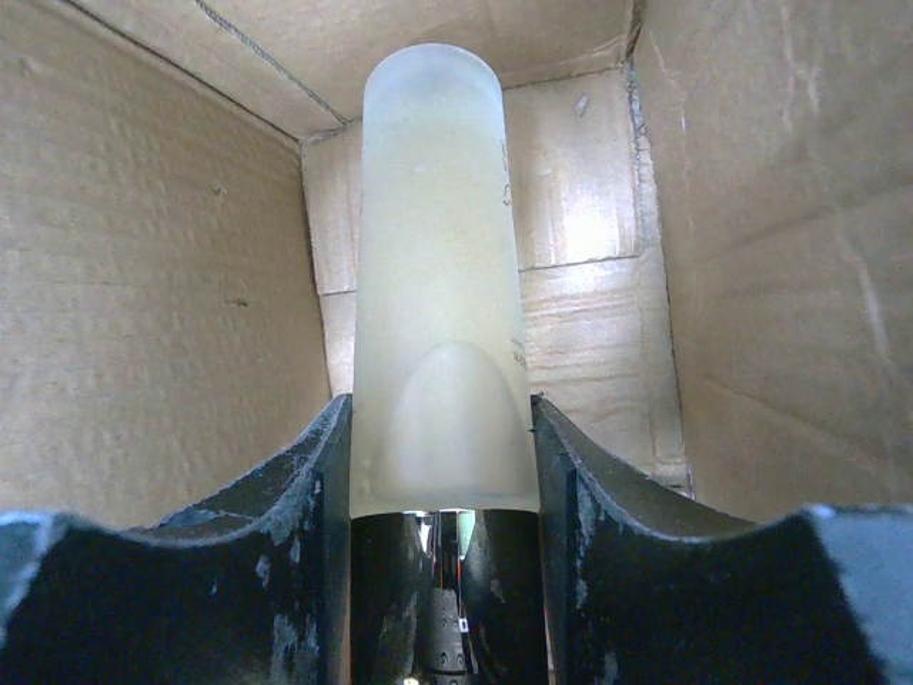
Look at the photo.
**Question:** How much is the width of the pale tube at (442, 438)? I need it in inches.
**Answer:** 1.6 inches

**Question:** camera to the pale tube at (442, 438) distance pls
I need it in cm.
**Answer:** 11.2 centimetres

